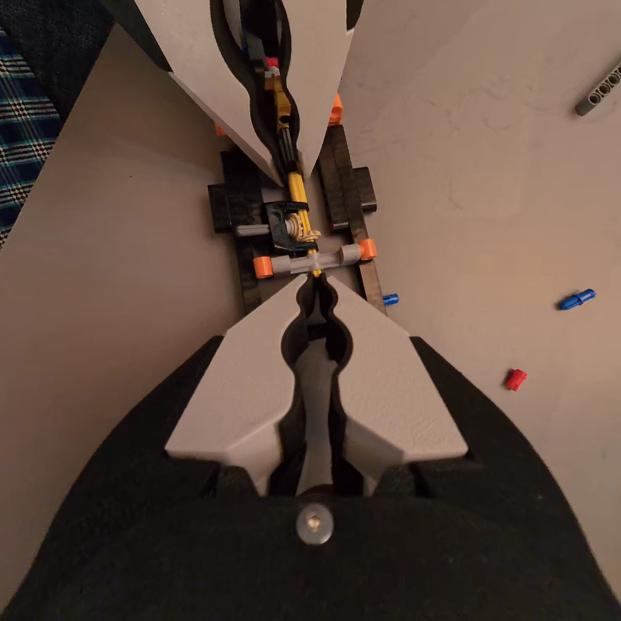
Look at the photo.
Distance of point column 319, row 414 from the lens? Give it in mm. 151 millimeters
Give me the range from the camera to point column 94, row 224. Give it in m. 0.157 meters
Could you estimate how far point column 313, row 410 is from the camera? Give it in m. 0.151 meters
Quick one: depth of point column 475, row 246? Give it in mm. 159 millimeters
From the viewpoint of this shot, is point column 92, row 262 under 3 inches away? No
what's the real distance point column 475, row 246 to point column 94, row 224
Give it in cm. 19.1 centimeters
